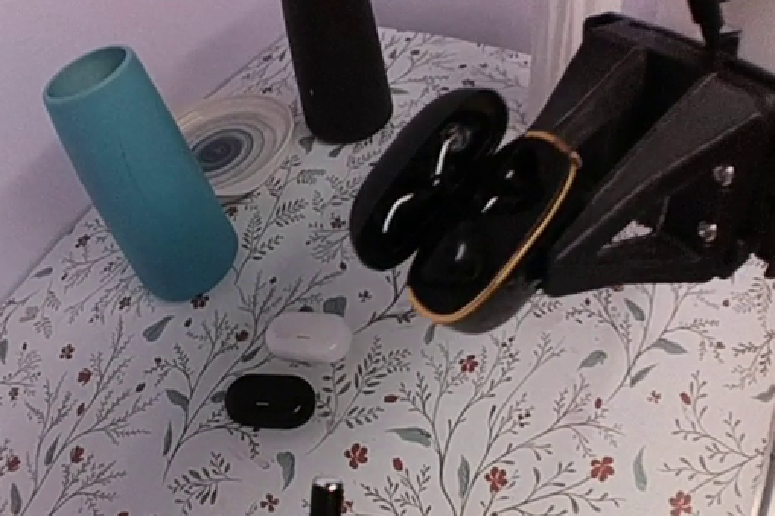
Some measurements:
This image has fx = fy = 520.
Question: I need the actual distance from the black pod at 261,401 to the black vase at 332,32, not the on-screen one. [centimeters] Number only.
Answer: 32.7

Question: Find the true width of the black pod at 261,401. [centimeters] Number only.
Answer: 3.8

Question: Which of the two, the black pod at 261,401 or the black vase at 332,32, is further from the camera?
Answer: black vase

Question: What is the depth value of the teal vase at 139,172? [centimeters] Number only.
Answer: 33.5

